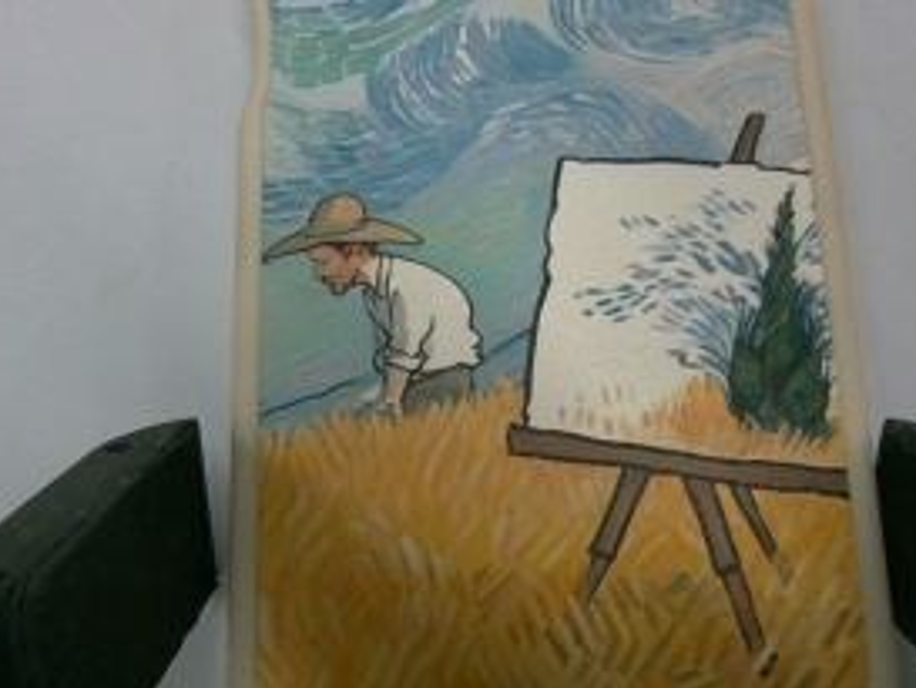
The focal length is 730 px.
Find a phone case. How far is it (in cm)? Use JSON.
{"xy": [562, 599], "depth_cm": 8.8}
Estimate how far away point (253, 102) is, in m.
0.102
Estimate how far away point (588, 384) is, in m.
0.092
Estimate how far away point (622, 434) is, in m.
0.091
